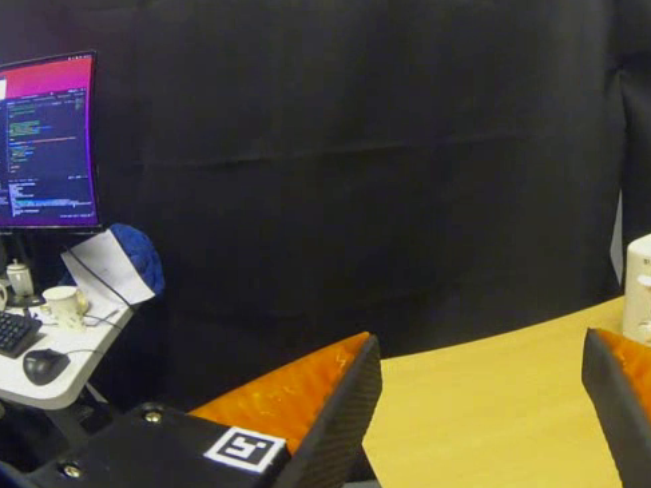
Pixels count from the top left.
Query: need distance the spot at (x=586, y=467) to the wooden table seen at (x=499, y=457)
Result: approximately 7.8 cm
Query: Depth estimate for the spot at (x=513, y=484), please.
Result: approximately 29.3 cm
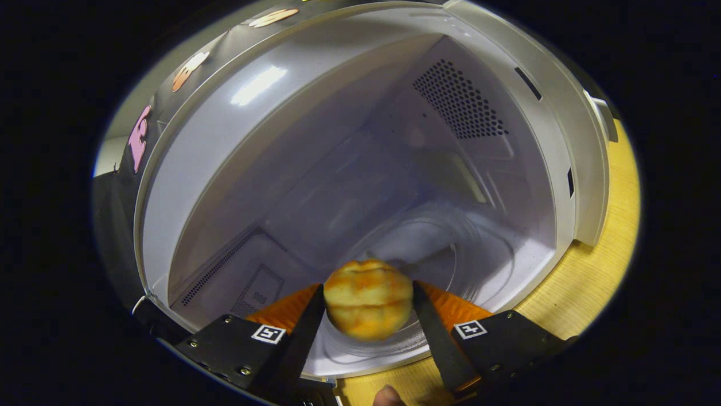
Query: need distance the spot at (x=464, y=243) to the food seen at (x=368, y=299)
Result: approximately 10.3 cm
Query: Depth estimate for the food seen at (x=368, y=299), please.
Result: approximately 10.3 cm
